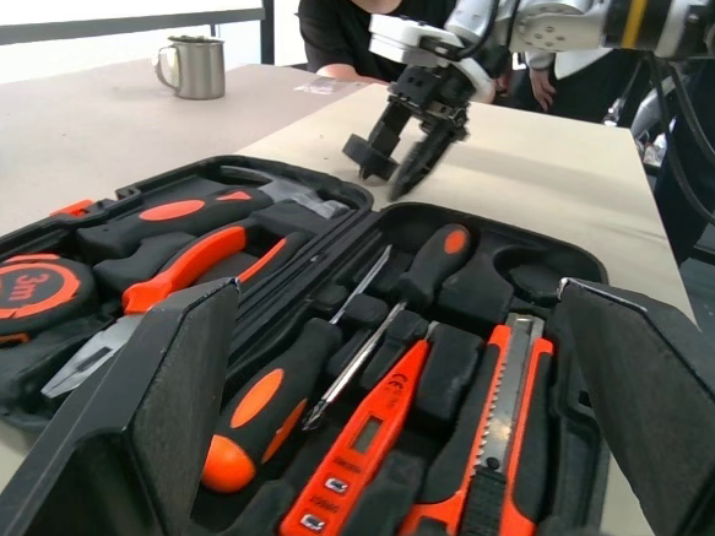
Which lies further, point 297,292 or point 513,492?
point 297,292

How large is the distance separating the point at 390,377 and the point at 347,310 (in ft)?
0.144

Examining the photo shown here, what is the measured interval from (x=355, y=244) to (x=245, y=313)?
0.087 metres

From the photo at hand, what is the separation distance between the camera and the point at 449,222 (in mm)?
325

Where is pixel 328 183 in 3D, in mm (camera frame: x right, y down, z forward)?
(-22, -62, 355)

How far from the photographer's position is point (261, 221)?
0.300 m

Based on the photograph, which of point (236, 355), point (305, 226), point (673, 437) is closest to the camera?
point (673, 437)

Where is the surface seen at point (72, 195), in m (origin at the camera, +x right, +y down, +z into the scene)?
(-0.219, -0.056, 0.370)

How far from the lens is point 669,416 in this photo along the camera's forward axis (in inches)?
2.61

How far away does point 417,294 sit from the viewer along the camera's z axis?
0.247 metres

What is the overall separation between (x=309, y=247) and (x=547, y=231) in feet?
0.697

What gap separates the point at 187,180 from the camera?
0.342m

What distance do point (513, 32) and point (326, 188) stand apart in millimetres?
173

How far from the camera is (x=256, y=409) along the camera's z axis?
6.82 inches

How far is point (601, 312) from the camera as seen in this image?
84 mm

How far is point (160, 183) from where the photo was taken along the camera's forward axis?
32.5cm

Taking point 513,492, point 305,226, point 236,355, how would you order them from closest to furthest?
point 513,492 < point 236,355 < point 305,226

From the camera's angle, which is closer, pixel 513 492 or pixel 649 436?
pixel 649 436

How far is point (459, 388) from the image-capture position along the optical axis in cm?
19.7

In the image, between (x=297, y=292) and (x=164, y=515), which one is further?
(x=297, y=292)

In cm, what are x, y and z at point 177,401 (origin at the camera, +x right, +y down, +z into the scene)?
(-2.6, 1.9, 7.0)

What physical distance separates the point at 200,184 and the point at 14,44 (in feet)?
2.503

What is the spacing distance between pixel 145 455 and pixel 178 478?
0.037ft
